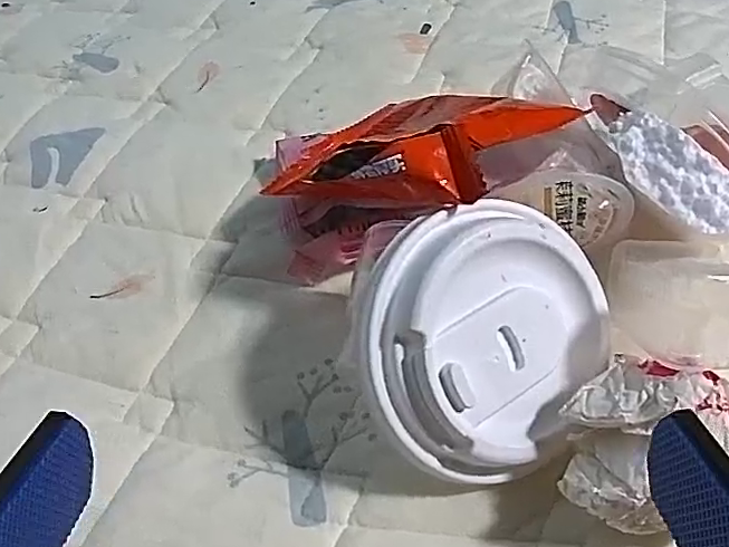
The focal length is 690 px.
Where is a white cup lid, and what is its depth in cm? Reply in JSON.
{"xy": [486, 309], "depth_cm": 20.6}
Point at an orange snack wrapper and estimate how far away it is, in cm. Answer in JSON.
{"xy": [411, 153], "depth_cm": 21.4}
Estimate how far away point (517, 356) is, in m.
0.208
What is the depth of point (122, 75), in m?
0.398
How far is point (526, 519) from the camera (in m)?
0.210
